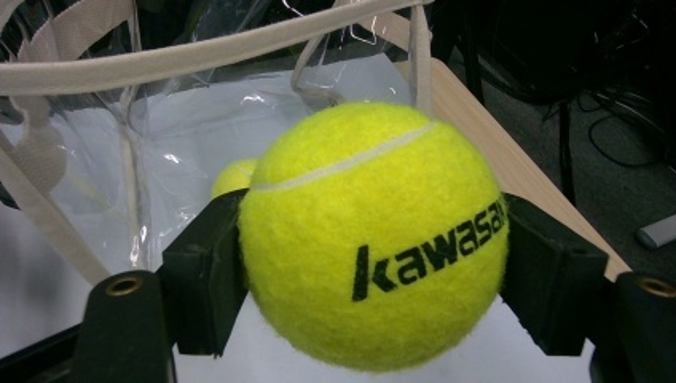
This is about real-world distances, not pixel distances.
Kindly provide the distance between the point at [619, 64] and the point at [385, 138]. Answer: 195.7cm
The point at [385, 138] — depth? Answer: 7.3cm
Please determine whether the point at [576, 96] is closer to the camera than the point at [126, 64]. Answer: nope
